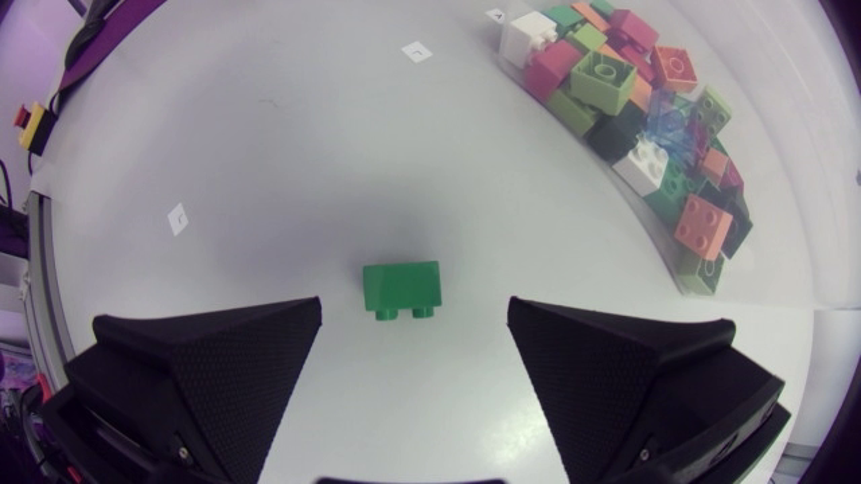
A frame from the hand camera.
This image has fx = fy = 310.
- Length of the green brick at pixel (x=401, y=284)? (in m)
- 0.031 metres.
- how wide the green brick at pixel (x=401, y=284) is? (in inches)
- 0.7 inches.
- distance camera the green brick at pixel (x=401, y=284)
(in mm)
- 124 millimetres.
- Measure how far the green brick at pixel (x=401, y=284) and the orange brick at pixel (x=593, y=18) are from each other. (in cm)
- 14.9 centimetres.
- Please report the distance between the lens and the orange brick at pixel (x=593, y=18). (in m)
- 0.098 metres.
